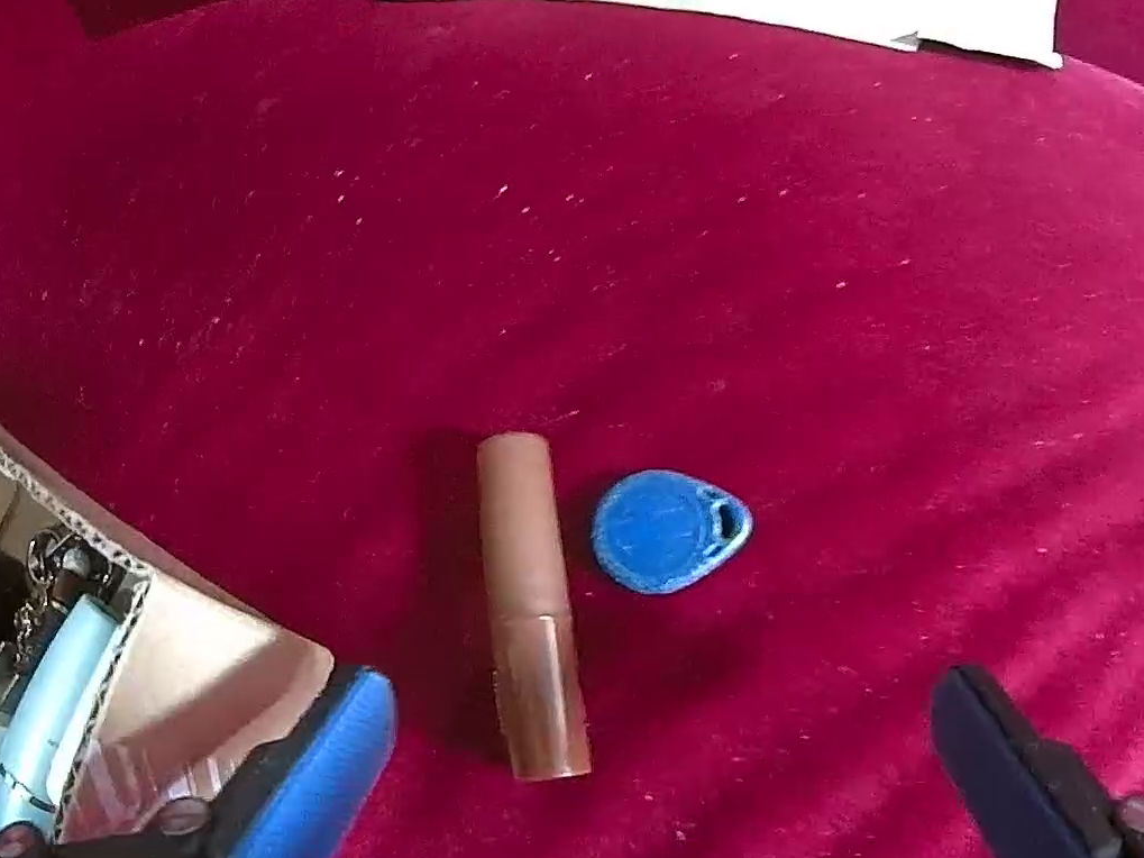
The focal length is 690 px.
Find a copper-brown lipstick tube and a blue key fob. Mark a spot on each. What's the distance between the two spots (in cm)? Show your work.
Copper-brown lipstick tube: pixel (532, 605), depth ≈ 13.5 cm
Blue key fob: pixel (666, 532), depth ≈ 14.8 cm
Difference in the image plane ≈ 3.0 cm
Depth difference = 14.8 − 13.5 = 1.3 cm
Distance = √(difference in the image plane² + depth difference²) = √(3.0² + 1.3²) = 3.3 cm
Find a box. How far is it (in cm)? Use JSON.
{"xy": [173, 650], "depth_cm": 8.8}
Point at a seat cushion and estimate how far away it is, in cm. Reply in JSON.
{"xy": [1015, 367], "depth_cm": 16.6}
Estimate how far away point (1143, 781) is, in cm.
12.6
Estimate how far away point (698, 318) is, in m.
0.173
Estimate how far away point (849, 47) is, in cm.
22.1
